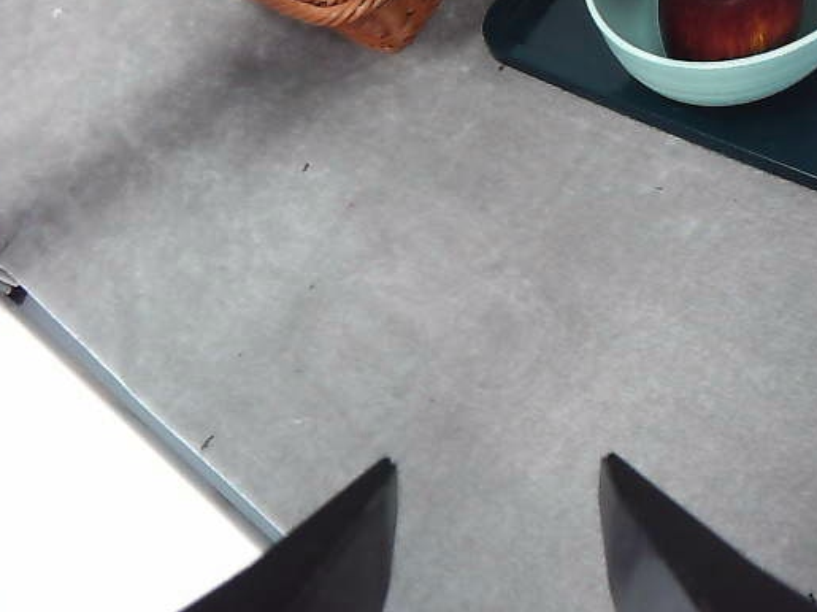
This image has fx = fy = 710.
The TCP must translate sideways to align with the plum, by 9.7 centimeters right.
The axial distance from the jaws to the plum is 21.2 centimeters.
